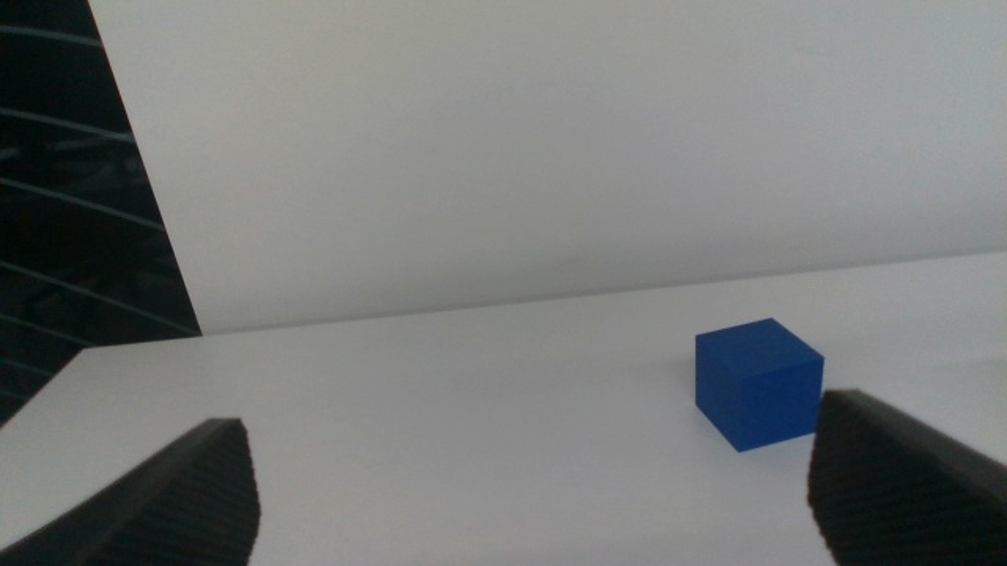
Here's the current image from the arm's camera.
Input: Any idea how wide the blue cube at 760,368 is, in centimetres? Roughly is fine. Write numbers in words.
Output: Eight centimetres.
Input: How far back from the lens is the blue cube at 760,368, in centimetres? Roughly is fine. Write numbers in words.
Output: Thirty-nine centimetres.
